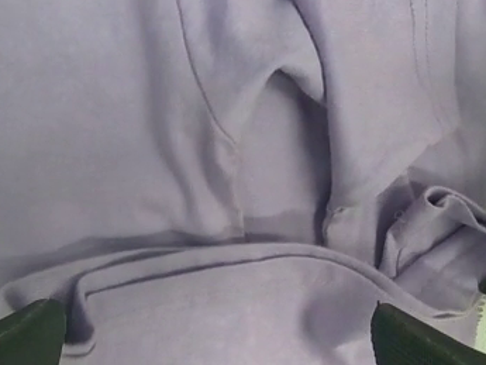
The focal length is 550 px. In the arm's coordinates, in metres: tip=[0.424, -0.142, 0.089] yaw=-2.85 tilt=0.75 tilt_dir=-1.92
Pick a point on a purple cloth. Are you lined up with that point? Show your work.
Purple cloth: pixel (202, 117)
Going straight down, the gripper lands at: (132, 254)
Offset right in the picture: about 0.021 m
Offset up in the picture: about 0.049 m
Picture right, in the arm's axes = (cos(yaw), sin(yaw)) = (cos(-2.85), sin(-2.85)) = (-0.958, -0.287)
Picture up, in the arm's axes = (-sin(yaw), cos(yaw)) = (0.287, -0.958)
Move = offset right * picture right + offset up * picture up = 0.021 * (-0.958, -0.287) + 0.049 * (0.287, -0.958) = (-0.006, -0.053) m
New position = tip + move = (0.424, -0.142) + (-0.006, -0.053) = (0.418, -0.195) m
Length of the move = sqrt((-0.006)^2 + (-0.053)^2) = 0.053 m
Lined up (within 0.02 m)? 0.053 >= 0.02, so no
